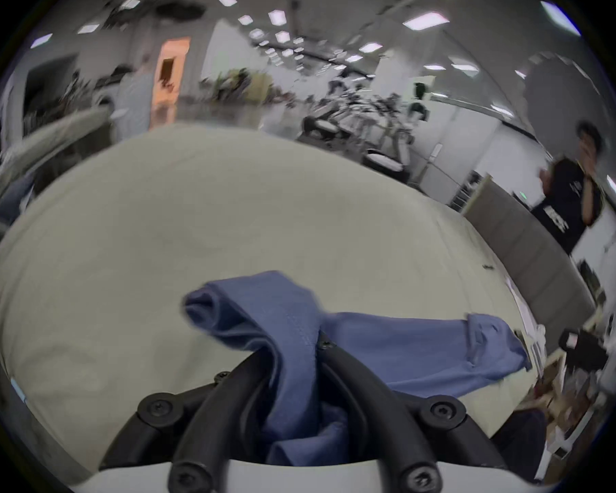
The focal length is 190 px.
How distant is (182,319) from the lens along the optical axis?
18.0cm

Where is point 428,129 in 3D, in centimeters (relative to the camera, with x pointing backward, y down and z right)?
(-283.3, -226.1, 233.4)

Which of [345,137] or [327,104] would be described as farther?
[345,137]

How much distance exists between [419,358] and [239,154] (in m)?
0.705

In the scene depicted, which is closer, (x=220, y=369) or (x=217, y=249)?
(x=220, y=369)

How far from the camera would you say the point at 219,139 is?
670 millimetres

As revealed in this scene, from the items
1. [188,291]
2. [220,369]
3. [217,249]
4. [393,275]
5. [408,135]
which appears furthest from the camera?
[408,135]

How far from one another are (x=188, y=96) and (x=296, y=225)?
7.388 meters

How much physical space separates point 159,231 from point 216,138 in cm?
61.5

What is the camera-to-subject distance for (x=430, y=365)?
177mm

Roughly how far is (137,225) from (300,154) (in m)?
0.673

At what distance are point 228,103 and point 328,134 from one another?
4192mm

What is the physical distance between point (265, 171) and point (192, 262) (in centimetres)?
37.3

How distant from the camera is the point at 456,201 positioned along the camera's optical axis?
7.521 feet

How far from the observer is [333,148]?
3.265 meters

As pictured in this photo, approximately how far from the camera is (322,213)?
43.7cm

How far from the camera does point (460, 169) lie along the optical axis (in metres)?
2.130

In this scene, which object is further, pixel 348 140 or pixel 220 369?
pixel 348 140

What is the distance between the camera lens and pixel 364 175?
81.2 cm

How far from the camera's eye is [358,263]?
1.127 ft

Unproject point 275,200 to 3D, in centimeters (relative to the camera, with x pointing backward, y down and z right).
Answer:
(-42.1, -10.4, -7.3)

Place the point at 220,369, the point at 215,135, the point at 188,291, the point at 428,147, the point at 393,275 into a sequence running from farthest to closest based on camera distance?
the point at 428,147 > the point at 215,135 > the point at 393,275 > the point at 188,291 > the point at 220,369

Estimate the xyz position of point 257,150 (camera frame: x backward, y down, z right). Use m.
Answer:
(-0.660, -0.364, -0.190)
